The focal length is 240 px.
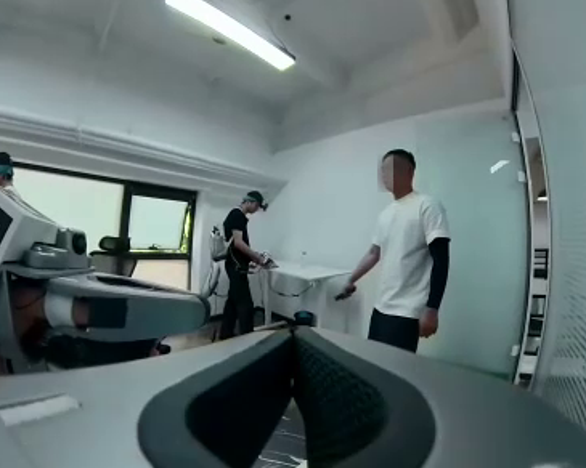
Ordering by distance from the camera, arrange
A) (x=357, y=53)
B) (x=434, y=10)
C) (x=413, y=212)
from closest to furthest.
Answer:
(x=413, y=212) → (x=434, y=10) → (x=357, y=53)

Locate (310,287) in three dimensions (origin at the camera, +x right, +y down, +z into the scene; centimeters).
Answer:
(20.4, 62.9, 280.8)

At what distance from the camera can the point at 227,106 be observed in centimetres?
279.9

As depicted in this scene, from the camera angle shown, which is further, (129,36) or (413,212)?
(129,36)

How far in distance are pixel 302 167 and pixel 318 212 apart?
660mm

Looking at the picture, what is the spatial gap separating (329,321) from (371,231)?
3.574ft

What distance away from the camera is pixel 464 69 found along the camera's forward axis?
1.66 metres

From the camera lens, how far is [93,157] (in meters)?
1.86

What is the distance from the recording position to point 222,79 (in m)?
2.65

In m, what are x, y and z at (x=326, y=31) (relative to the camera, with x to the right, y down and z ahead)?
(0.333, -2.029, 1.948)

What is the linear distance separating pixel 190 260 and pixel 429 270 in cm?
275.0

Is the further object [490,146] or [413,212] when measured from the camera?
[490,146]

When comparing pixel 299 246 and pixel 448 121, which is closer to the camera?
pixel 448 121

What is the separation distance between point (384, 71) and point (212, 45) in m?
1.89

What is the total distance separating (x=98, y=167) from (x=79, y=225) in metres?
0.65

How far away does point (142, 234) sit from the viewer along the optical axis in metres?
2.63

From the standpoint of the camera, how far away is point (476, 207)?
63.11 inches

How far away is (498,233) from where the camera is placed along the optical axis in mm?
1486

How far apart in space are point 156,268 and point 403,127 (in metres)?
3.16

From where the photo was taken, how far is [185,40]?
1.96 metres

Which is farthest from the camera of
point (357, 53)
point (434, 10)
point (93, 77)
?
point (357, 53)

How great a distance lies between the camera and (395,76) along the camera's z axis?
2.14m

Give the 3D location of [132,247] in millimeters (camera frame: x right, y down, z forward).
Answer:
(-1868, 186, 2558)
